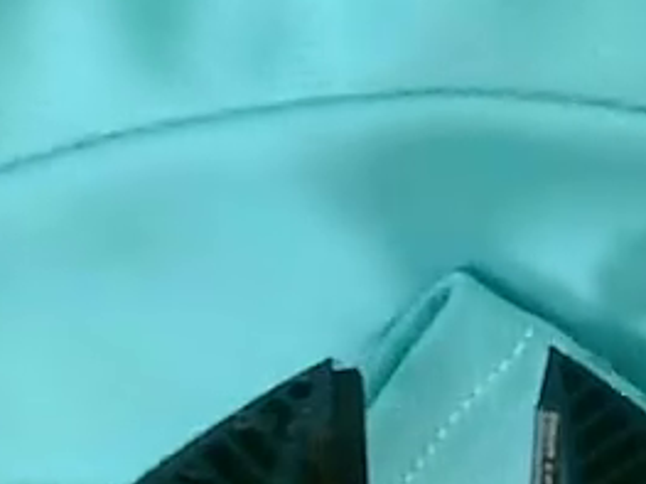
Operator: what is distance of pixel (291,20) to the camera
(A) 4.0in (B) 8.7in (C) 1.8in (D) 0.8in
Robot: A
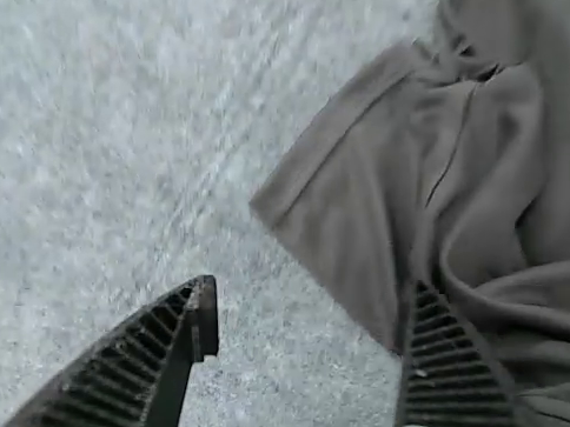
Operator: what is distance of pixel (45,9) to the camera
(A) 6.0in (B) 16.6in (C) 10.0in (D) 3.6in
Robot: C
